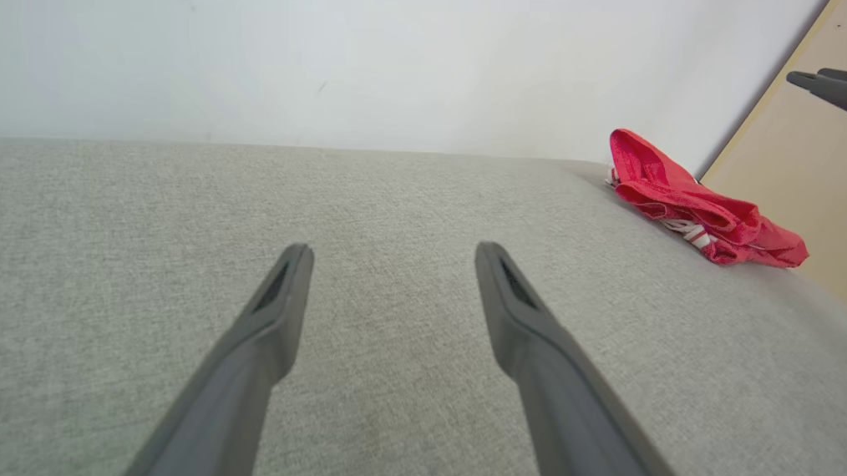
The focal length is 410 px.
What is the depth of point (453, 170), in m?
0.36
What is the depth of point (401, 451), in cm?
12.2
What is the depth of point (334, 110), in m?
0.51
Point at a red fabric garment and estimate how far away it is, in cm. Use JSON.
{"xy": [723, 225], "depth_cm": 33.8}
